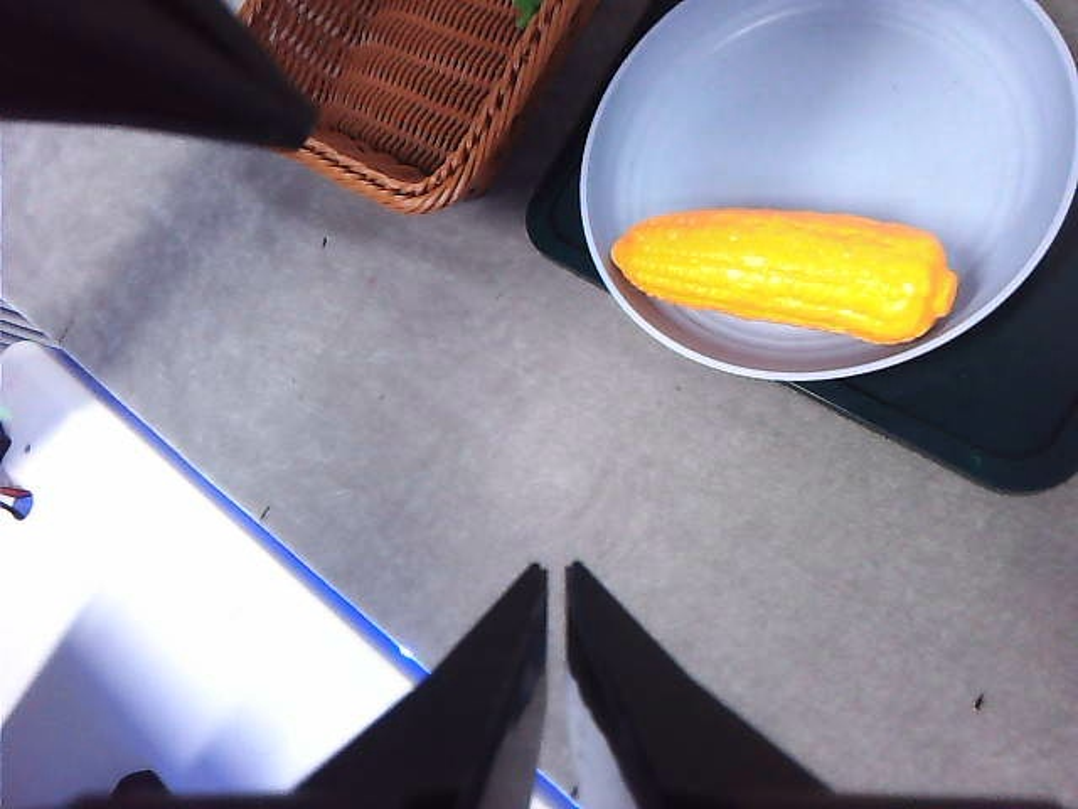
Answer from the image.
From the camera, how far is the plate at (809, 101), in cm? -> 34.9
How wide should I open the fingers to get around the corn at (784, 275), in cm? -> 4.5
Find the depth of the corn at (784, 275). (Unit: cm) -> 29.1
